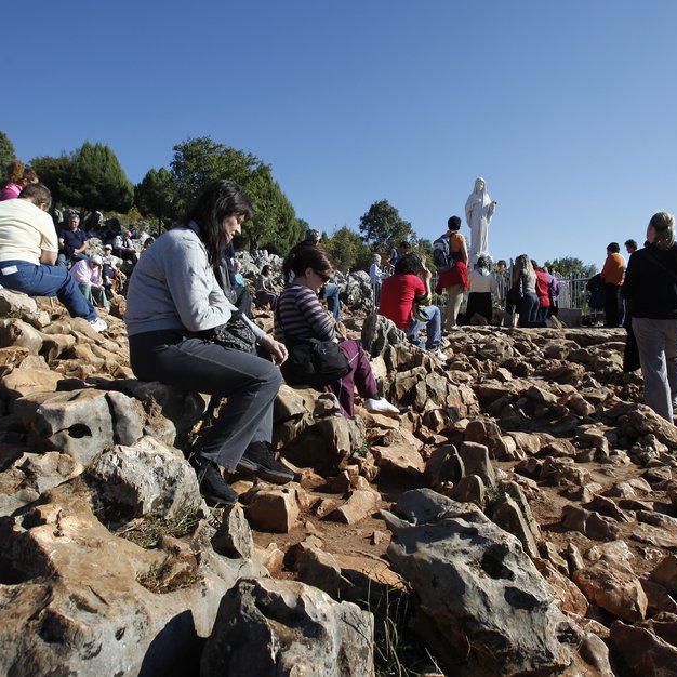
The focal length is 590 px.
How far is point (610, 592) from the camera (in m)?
2.525
